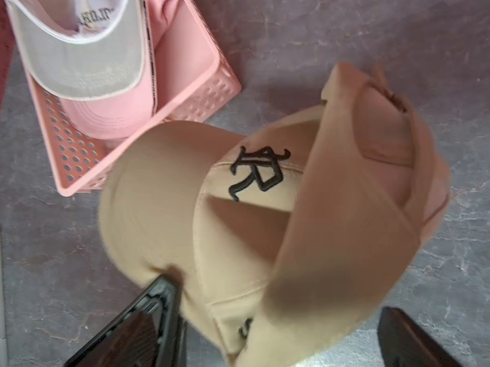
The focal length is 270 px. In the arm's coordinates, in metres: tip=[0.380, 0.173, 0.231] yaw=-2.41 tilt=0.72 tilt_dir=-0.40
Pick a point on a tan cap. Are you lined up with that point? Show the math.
Tan cap: at (190, 220)
Going straight down, the gripper lands at: (278, 312)
Gap right in the picture ≈ -0.062 m
Gap up in the picture ≈ 0.034 m
Picture right, in the arm's axes = (cos(yaw), sin(yaw)) = (cos(-2.41), sin(-2.41)) = (-0.744, -0.668)
Picture up, in the arm's axes = (-sin(yaw), cos(yaw)) = (0.668, -0.744)
Move = gap right * picture right + gap up * picture up = -0.062 * (-0.744, -0.668) + 0.034 * (0.668, -0.744) = (0.069, 0.016) m
Goal = tip + move = (0.380, 0.173) + (0.069, 0.016) = (0.449, 0.189) m
Distance to move = sqrt(0.069^2 + 0.016^2) = 0.071 m
Lined up (within 0.02 m)? 0.071 >= 0.02, so no
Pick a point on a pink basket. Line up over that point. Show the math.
Pink basket: at (198, 85)
Going straight down, the gripper lands at: (278, 312)
Gap right in the picture ≈ -0.121 m
Gap up in the picture ≈ 0.165 m
Picture right, in the arm's axes = (cos(yaw), sin(yaw)) = (cos(-2.41), sin(-2.41)) = (-0.744, -0.668)
Picture up, in the arm's axes = (-sin(yaw), cos(yaw)) = (0.668, -0.744)
Move = gap right * picture right + gap up * picture up = -0.121 * (-0.744, -0.668) + 0.165 * (0.668, -0.744) = (0.200, -0.042) m
Goal = tip + move = (0.380, 0.173) + (0.200, -0.042) = (0.580, 0.131) m
Distance to move = sqrt(0.200^2 + (-0.042)^2) = 0.204 m
Lined up before the move (within 0.02 m)? 0.204 >= 0.02, so no
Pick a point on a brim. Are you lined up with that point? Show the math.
Brim: at (82, 68)
Going straight down, the gripper lands at: (278, 312)
Gap right in the picture ≈ -0.331 m
Gap up in the picture ≈ 0.234 m
Picture right, in the arm's axes = (cos(yaw), sin(yaw)) = (cos(-2.41), sin(-2.41)) = (-0.744, -0.668)
Picture up, in the arm's axes = (-sin(yaw), cos(yaw)) = (0.668, -0.744)
Move = gap right * picture right + gap up * picture up = -0.331 * (-0.744, -0.668) + 0.234 * (0.668, -0.744) = (0.403, 0.047) m
Goal = tip + move = (0.380, 0.173) + (0.403, 0.047) = (0.783, 0.220) m
Distance to move = sqrt(0.403^2 + 0.047^2) = 0.406 m
Lined up (within 0.02 m)? 0.406 >= 0.02, so no
